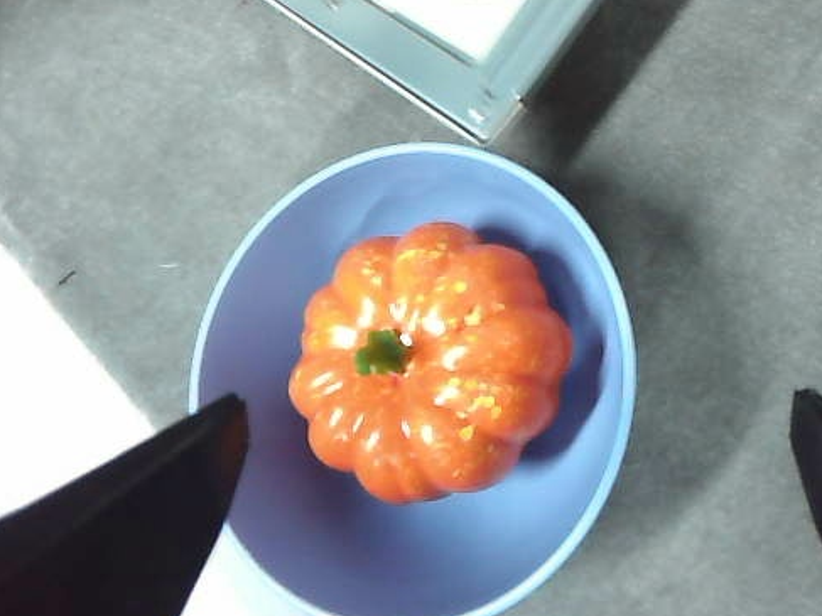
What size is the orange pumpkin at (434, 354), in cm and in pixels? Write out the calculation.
Real size ≈ 7.5 cm
Edge pixels: (357, 474), (503, 247)
Apparent size = √((503 - 357)² + (474 - 247)²) = 270 px
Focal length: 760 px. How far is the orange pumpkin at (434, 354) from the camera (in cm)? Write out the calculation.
Depth = focal length × real size / apparent size = 760 × 7.5 / 270 = 21.1 cm
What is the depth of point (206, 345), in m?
0.232
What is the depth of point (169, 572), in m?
0.100
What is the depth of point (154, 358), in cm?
30.4
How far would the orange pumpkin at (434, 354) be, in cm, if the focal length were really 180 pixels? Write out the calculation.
Depth = focal length × real size / apparent size = 180 × 7.5 / 270 = 5.0 cm
